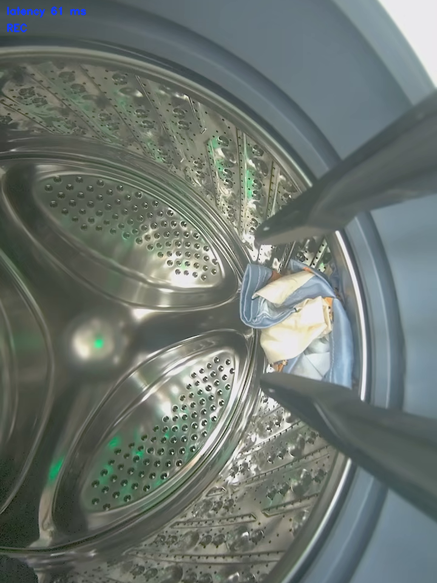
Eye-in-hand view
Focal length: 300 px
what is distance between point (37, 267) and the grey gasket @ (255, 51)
36.1 centimeters.
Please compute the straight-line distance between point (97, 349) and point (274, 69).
37.9 centimeters.
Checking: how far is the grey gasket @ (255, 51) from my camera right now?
13.7 centimeters.
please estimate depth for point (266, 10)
11.7 centimeters.
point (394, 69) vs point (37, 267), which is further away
Point (37, 267).
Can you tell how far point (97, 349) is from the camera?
41.1 centimeters.
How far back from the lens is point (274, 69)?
14.5 centimeters.
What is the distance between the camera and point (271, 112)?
16.9 centimeters.
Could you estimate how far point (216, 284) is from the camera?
49.0 centimeters.
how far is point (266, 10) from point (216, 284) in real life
38.7 centimeters.
